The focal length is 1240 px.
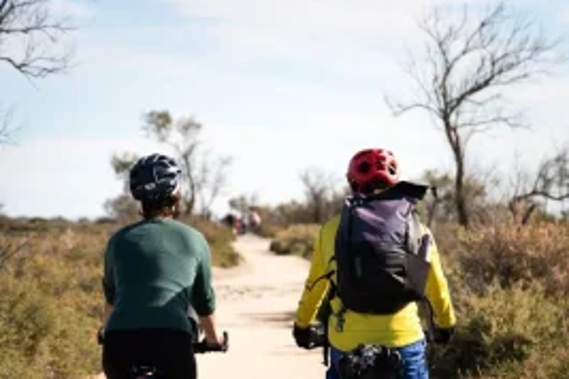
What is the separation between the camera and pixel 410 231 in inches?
247

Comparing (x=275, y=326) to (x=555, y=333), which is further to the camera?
(x=275, y=326)

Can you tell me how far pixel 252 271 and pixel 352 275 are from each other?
37.5 meters

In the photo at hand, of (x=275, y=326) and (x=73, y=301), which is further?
(x=275, y=326)

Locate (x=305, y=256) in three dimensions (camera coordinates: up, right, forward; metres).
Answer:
(-3.03, 0.97, 55.68)

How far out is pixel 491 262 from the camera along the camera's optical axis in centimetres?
1783

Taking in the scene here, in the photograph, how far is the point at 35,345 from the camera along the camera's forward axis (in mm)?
14512

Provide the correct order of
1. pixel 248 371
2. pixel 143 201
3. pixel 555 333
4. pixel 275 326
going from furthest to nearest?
pixel 275 326
pixel 248 371
pixel 555 333
pixel 143 201

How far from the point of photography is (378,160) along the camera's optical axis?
21.1 feet

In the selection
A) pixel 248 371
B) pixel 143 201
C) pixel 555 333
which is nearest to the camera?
pixel 143 201

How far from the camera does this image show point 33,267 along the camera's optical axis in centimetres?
2172

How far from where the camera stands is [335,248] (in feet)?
20.6

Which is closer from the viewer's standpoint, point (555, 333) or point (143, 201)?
point (143, 201)

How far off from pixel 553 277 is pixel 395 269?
37.2 ft

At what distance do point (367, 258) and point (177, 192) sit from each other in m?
1.11

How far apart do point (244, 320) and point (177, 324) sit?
19.6 m

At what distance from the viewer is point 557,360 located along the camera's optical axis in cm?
965

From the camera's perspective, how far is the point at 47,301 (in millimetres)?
15733

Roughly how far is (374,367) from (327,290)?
64 centimetres

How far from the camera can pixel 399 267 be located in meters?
6.14

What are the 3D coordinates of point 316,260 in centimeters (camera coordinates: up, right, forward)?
(-38, 17, 651)

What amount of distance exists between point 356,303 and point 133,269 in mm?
1149

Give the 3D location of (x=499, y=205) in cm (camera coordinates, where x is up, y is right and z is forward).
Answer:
(-36, 486, 2773)
